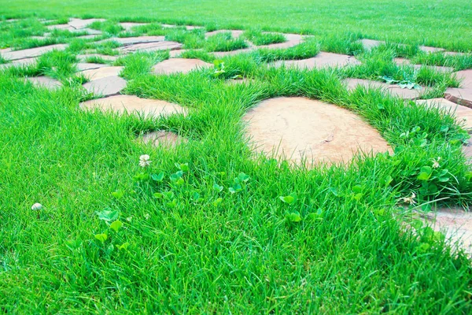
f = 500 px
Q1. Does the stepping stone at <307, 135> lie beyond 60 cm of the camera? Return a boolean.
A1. True

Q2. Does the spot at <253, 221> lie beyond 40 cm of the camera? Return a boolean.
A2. True

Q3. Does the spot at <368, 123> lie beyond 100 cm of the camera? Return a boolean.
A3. True

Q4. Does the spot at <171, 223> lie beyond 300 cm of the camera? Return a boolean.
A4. False

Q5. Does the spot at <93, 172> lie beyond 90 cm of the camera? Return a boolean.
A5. True

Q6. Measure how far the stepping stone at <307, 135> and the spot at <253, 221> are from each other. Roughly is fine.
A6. 39 cm.

